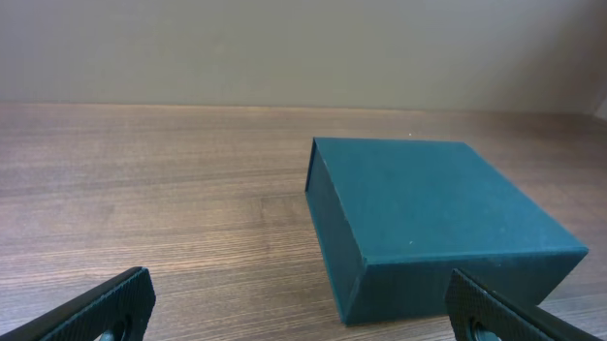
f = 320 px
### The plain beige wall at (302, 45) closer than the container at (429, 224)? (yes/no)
no

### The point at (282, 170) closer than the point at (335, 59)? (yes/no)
yes

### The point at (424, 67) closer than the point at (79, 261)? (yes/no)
no

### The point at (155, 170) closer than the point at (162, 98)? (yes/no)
yes

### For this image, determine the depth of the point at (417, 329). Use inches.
10.5 inches

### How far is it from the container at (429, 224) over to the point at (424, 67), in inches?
20.1 inches

